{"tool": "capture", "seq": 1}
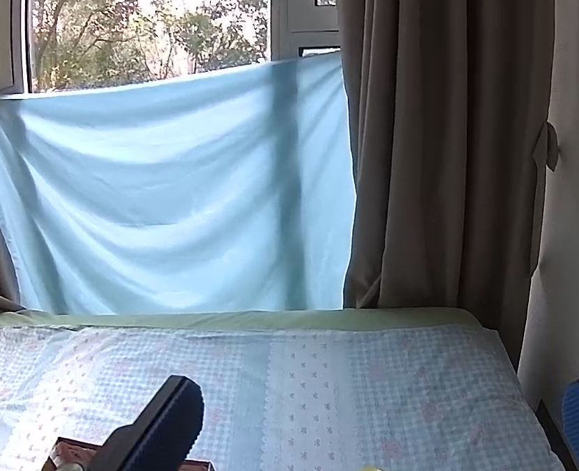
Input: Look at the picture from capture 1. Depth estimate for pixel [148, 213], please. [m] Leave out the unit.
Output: 1.284
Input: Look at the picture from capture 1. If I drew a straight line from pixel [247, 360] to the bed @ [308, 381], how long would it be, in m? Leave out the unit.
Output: 0.161
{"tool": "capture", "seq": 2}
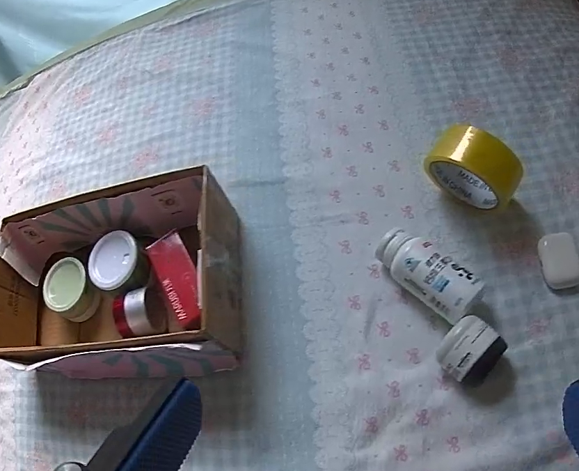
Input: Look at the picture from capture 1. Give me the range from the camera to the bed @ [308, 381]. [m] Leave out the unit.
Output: 0.869
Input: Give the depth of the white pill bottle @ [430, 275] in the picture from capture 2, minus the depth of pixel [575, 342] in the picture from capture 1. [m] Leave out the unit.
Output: -0.409
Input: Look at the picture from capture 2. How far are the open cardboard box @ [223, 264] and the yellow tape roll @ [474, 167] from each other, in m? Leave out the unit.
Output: 0.252
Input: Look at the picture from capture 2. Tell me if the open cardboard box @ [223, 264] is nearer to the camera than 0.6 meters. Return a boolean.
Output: True
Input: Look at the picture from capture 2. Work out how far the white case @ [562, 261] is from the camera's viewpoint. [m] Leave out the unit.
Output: 0.362
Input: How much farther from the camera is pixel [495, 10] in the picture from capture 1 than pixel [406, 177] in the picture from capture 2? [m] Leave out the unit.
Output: 0.307
